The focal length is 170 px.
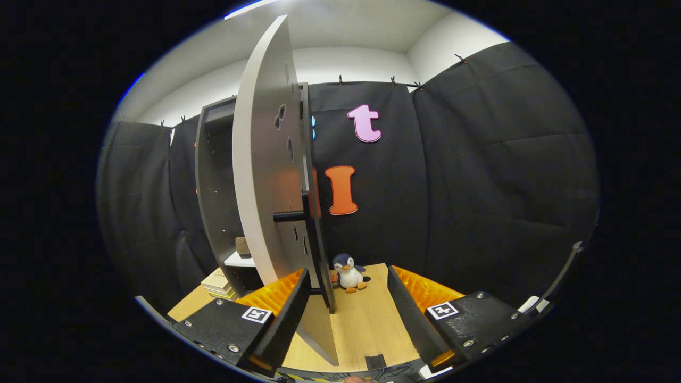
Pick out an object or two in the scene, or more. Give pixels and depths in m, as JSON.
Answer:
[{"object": "wooden floor board", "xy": [366, 324], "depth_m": 0.463}]

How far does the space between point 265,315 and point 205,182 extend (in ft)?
1.797

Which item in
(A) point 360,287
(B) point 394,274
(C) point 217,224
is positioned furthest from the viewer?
(A) point 360,287

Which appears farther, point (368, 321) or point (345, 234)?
point (345, 234)

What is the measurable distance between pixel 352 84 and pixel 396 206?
875 millimetres

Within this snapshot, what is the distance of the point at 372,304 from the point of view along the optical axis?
0.583 meters

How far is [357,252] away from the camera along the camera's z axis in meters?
0.953

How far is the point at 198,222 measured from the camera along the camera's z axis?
2.655ft

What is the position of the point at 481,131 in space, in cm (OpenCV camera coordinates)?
(62.3, -35.2, 55.9)

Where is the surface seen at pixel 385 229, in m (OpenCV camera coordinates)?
(0.223, 0.199, 0.943)

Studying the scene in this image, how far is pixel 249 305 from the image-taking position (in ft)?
0.245

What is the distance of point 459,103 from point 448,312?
983mm

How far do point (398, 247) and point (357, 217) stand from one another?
0.327m

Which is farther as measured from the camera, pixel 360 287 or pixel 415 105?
pixel 415 105

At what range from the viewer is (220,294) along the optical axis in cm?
49.9

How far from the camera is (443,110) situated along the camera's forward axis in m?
0.723

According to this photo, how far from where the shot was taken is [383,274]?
0.798 m

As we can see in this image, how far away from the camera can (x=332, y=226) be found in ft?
3.050
